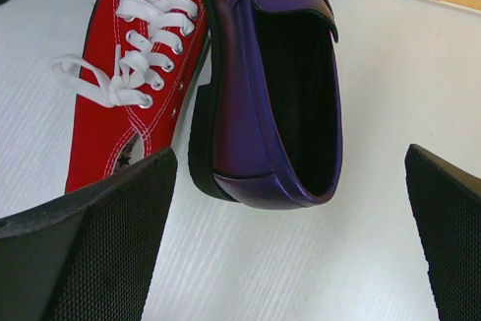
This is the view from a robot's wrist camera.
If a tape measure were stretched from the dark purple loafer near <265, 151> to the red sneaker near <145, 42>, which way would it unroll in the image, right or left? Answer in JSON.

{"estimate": "left"}

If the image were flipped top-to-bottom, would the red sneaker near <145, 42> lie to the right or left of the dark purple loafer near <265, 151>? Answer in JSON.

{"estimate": "left"}

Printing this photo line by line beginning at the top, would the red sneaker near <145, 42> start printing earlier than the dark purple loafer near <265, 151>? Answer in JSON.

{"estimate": "yes"}

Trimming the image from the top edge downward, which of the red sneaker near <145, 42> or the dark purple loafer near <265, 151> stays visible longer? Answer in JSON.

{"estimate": "the dark purple loafer"}

